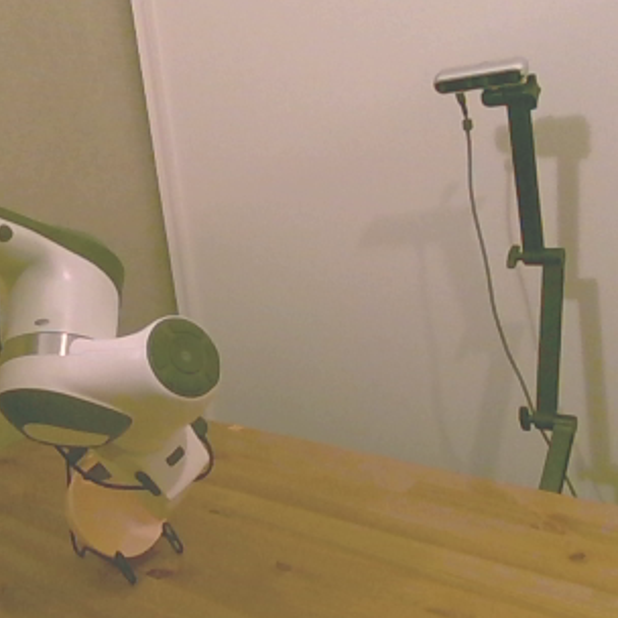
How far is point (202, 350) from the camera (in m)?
0.645
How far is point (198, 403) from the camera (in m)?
0.642
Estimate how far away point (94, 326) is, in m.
0.651
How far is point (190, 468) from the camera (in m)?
0.760
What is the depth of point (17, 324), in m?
0.645
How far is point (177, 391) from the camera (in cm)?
62.1
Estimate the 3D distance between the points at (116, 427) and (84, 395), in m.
0.042
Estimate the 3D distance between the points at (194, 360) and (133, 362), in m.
0.050
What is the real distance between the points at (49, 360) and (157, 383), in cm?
8.6
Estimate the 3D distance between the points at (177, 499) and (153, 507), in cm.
4.4
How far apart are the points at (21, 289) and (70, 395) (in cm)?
10.5
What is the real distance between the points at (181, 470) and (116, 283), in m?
0.194
